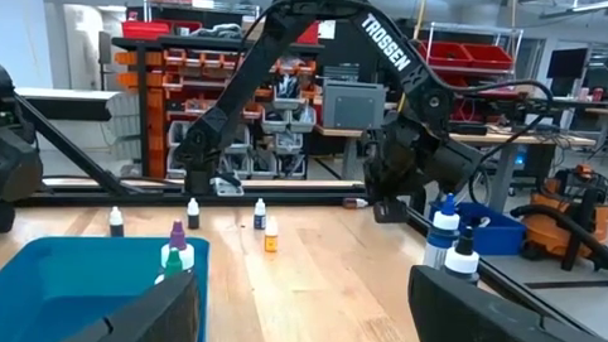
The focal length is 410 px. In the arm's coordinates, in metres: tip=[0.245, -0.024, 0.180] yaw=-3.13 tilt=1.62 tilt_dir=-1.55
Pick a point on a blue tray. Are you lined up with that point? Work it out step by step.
Blue tray: pixel (72, 278)
Going straight down, the gripper lands: below the picture
Offset right in the picture: about -0.217 m
Offset up in the picture: about 0.298 m
Picture right, in the arm's axes = (cos(yaw), sin(yaw)) = (cos(-3.13), sin(-3.13)) = (-1.000, -0.012)
Picture up, in the arm's axes = (-sin(yaw), cos(yaw)) = (0.012, -1.000)
Move = offset right * picture right + offset up * picture up = -0.217 * (-1.000, -0.012) + 0.298 * (0.012, -1.000) = (0.221, -0.295) m
Goal = tip + move = (0.245, -0.024) + (0.221, -0.295) = (0.466, -0.319) m
Distance to move = sqrt(0.221^2 + (-0.295)^2) = 0.369 m
Lined up (within 0.02 m)? 0.369 >= 0.02, so no
